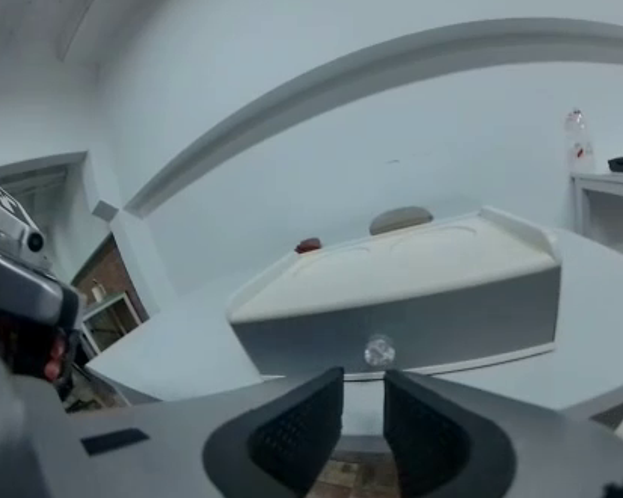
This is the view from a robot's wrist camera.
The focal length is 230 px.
- i need the depth for the spot at pixel [207, 310]
Use inches. Format: JSON
- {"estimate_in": 19.2}
- Tell me how far into the scene the spot at pixel [484, 187] sits, measured from the camera. Use inches. Format: JSON
- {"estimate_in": 33.3}
- How far apart are the spot at pixel [353, 279] and the spot at pixel [302, 145] in real space, point to point in inches? Format: JSON
- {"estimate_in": 45.4}
- I want the one farther from the camera, the spot at pixel [249, 67] or the spot at pixel [439, 68]. Format: JSON
- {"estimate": "spot at pixel [249, 67]"}
- What's the spatial distance between the spot at pixel [249, 67] and the spot at pixel [484, 187] in inches? Format: JSON
- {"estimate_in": 51.7}
- What is the depth value of the spot at pixel [302, 145] in inches? Format: JSON
- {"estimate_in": 45.6}
- What's the camera depth reading for the spot at pixel [353, 279] in inches? Format: JSON
- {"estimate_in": 6.1}
- Depth of the spot at pixel [491, 255] from the viewer in inches? Format: JSON
- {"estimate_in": 4.2}
